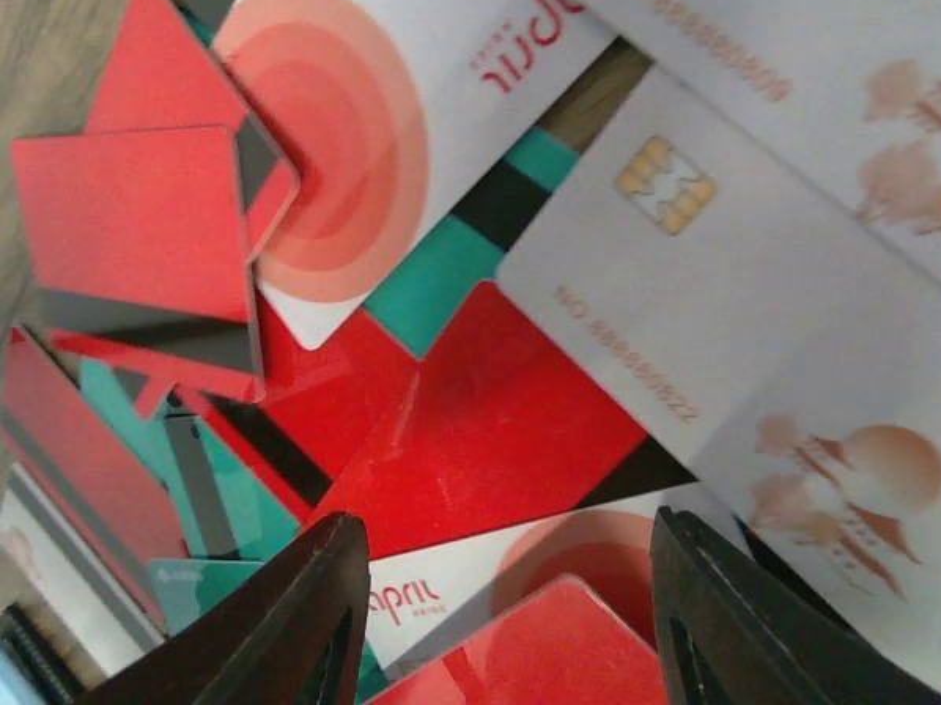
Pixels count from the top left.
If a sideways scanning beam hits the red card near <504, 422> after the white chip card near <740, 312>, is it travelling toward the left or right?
Left

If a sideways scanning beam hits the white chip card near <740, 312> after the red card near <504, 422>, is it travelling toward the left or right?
Right

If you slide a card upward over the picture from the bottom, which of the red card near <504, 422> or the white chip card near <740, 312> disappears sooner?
The red card

